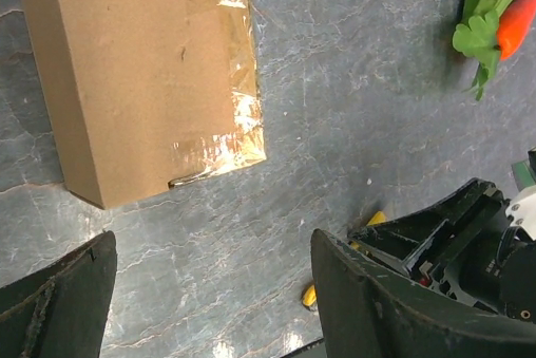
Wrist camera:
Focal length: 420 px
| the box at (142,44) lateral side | left |
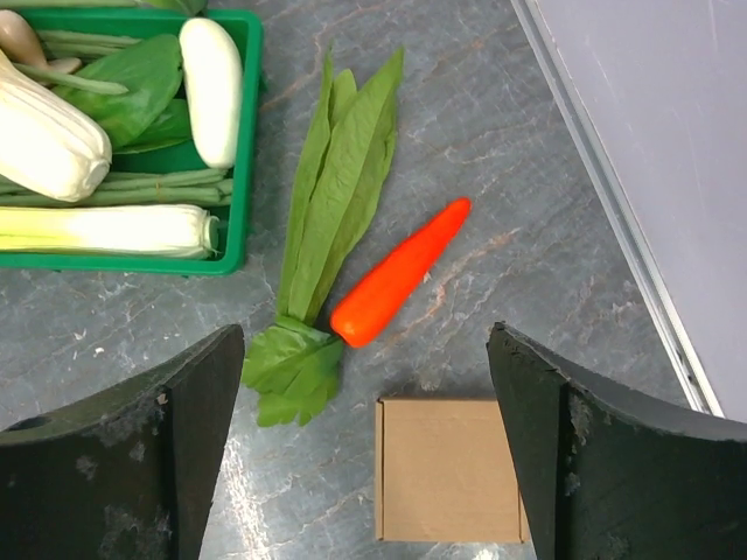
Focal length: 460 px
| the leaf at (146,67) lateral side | left |
